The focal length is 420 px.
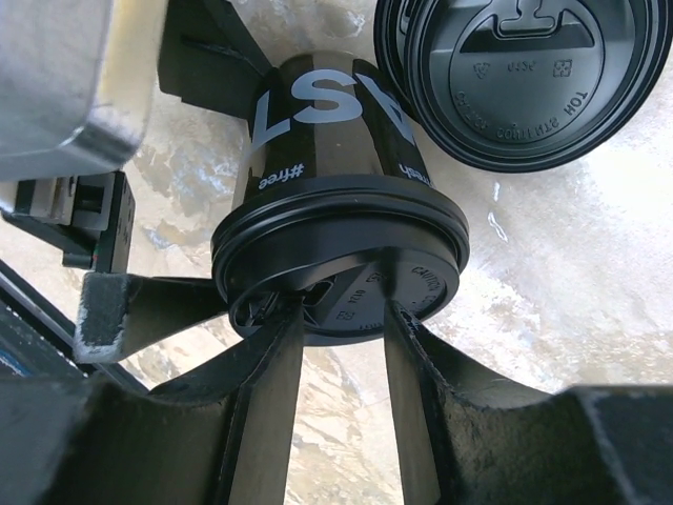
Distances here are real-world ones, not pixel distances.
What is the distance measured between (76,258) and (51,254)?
0.21 metres

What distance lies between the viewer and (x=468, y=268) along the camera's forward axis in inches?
9.16

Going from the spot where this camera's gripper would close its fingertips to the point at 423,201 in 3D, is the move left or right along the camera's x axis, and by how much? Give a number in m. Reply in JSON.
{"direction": "right", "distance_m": 0.024}

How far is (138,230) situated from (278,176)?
0.704ft

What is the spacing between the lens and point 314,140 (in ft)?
0.42

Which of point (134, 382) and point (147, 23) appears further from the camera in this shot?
point (134, 382)

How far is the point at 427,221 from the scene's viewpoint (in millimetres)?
124

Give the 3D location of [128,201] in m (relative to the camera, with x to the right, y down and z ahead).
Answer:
(-0.086, -0.023, 0.164)

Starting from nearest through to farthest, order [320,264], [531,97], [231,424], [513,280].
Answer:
[231,424] < [320,264] < [531,97] < [513,280]

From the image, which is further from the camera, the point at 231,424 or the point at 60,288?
the point at 60,288

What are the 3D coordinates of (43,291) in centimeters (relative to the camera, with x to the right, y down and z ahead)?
(-26.2, 2.9, 35.5)

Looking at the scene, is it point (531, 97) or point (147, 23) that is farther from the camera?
point (531, 97)

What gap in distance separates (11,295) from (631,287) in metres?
0.48

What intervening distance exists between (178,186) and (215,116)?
0.184 ft

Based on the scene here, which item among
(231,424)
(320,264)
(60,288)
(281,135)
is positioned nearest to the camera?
(231,424)

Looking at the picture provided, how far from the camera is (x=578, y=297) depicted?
0.22 meters

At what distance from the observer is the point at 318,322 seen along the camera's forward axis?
15.3 centimetres

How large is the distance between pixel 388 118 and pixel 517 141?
0.221ft

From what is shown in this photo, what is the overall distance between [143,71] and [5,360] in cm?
47.4

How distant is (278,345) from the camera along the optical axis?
0.331 ft

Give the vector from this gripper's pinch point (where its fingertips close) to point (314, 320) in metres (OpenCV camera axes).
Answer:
(-0.010, 0.005, 0.003)

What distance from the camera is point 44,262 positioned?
0.34 metres

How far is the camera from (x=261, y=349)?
0.317 ft

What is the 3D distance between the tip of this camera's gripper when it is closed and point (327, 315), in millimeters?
5

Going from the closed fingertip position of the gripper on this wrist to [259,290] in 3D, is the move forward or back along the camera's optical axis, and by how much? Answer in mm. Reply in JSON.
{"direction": "back", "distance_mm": 31}

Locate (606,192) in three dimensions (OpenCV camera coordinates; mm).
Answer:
(126, -32, 197)

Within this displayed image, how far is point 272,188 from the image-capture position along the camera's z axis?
11.3cm
